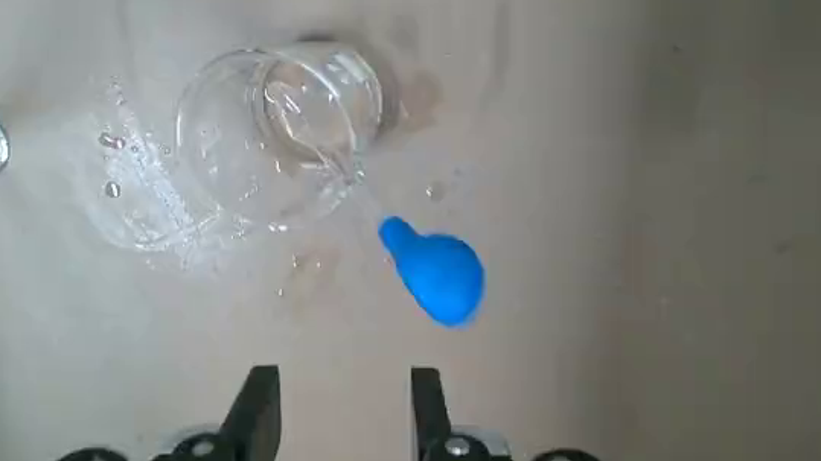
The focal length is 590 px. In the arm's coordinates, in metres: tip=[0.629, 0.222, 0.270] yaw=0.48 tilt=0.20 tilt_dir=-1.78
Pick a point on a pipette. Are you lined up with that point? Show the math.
Pipette: at (433, 273)
Spot straight below the gripper: (395, 240)
Gap right in the picture ≈ 0.020 m
Gap up in the picture ≈ 0.008 m, ignoring height (the point only appears below the landing spot because of the viewpoint)
Picture right, in the arm's axes = (cos(yaw), sin(yaw)) = (cos(0.48), sin(0.48)) = (0.887, 0.462)
Picture up, in the arm's axes = (-sin(yaw), cos(yaw)) = (-0.462, 0.887)
Move = gap right × picture right + gap up × picture up = 0.020 × (0.887, 0.462) + 0.008 × (-0.462, 0.887) = (0.014, 0.016) m
Target = tip + move = (0.629, 0.222) + (0.014, 0.016) = (0.643, 0.238) m
Length of the move = √(0.014² + 0.016²) = 0.021 m
Lined up (within 0.02 m)? 0.021 ≥ 0.02, so no
